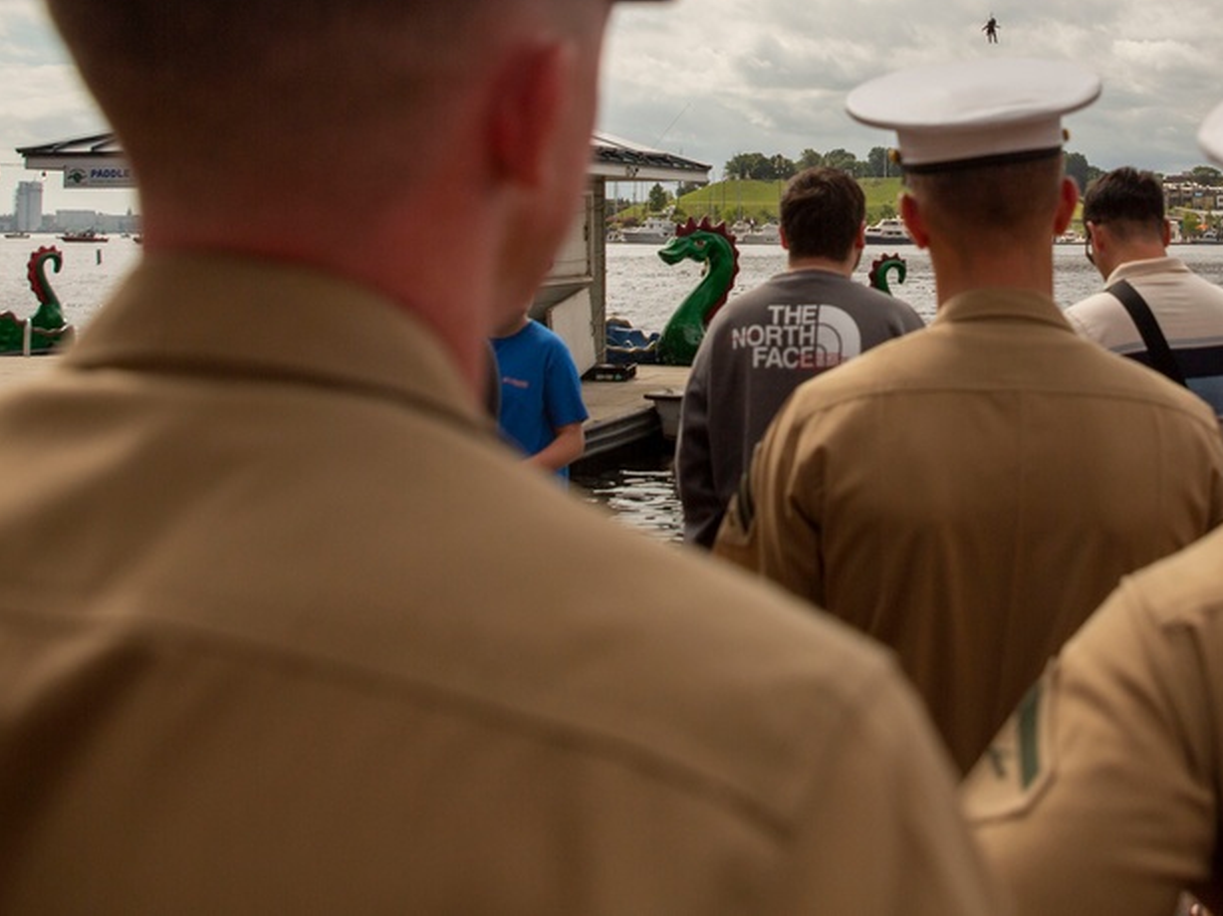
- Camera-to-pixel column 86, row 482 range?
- 1.018m
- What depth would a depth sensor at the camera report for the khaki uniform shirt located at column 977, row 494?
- 2.021m
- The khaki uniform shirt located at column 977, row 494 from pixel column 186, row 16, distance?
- 1.108m
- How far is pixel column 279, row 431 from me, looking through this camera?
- 1.031m
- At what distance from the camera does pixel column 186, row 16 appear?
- 1.064m
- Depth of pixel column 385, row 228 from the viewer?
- 1.078m
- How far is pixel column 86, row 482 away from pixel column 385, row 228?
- 0.189m
